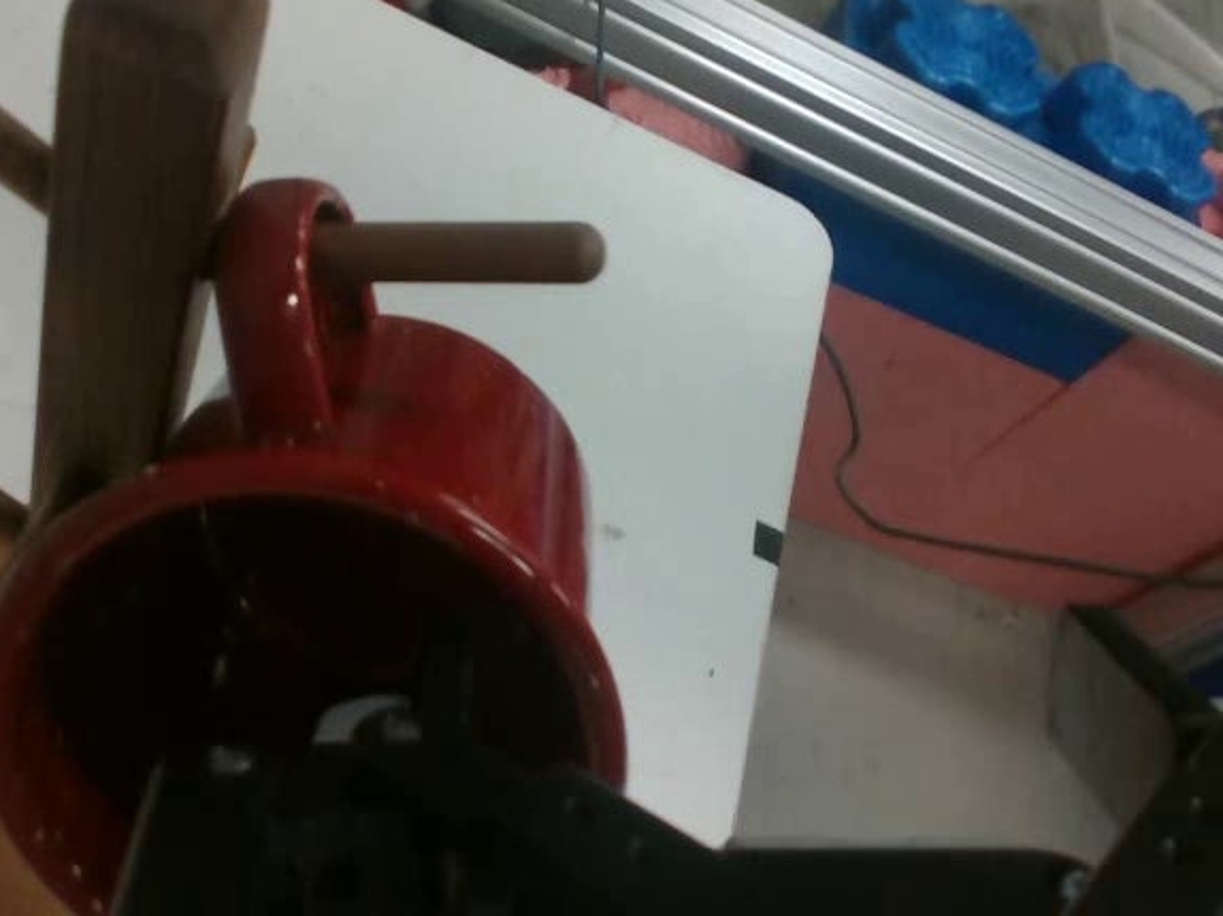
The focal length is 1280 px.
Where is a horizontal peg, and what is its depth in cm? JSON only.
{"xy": [467, 254], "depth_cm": 19.3}
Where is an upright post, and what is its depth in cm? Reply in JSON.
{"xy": [135, 190], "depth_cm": 18.8}
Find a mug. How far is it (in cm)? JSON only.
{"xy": [273, 307], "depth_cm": 19.5}
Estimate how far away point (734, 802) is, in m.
0.500
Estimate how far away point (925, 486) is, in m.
1.216
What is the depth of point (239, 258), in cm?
19.8
